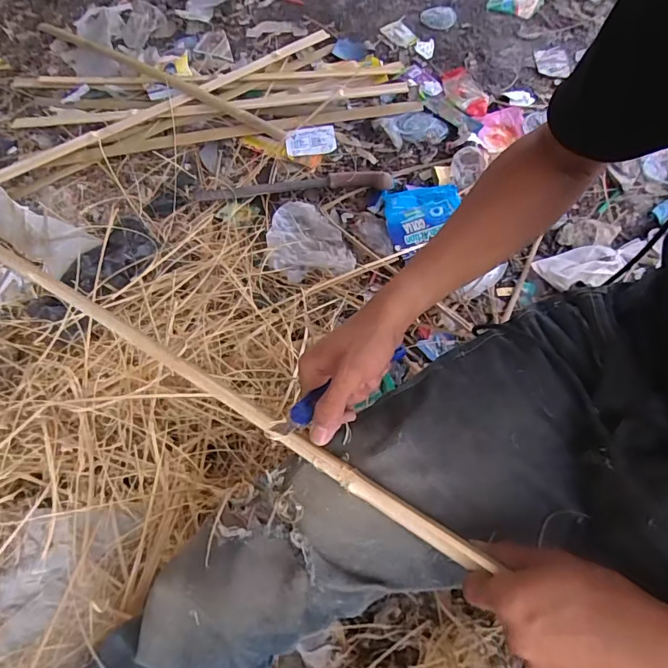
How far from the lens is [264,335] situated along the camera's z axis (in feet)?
2.283

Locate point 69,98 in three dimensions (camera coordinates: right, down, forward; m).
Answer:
(-0.645, -0.574, 1.004)

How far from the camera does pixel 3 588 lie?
522mm

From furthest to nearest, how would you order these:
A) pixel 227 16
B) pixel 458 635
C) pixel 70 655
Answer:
pixel 227 16
pixel 458 635
pixel 70 655

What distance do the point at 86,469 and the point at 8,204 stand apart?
1.893ft

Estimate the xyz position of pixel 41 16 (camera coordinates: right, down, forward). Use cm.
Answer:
(-80.8, -87.6, 110.8)

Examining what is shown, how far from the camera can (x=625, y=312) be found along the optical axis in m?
0.442

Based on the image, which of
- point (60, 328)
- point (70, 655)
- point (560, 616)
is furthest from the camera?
point (60, 328)

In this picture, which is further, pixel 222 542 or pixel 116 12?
pixel 116 12

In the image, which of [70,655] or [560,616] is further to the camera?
[70,655]

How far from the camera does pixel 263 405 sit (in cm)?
64.0

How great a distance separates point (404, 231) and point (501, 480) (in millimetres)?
524

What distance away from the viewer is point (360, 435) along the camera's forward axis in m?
0.437

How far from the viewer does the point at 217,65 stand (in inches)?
40.66

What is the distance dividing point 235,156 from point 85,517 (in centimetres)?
70.9

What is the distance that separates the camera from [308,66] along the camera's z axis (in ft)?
3.307

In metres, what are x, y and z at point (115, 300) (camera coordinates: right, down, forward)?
(-0.340, -0.055, 0.681)

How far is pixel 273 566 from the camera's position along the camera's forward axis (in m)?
0.388

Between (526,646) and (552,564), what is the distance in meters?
0.054

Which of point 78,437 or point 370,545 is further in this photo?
point 78,437

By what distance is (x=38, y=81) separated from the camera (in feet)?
3.300

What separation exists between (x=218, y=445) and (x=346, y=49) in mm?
952

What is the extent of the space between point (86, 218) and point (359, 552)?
792 millimetres
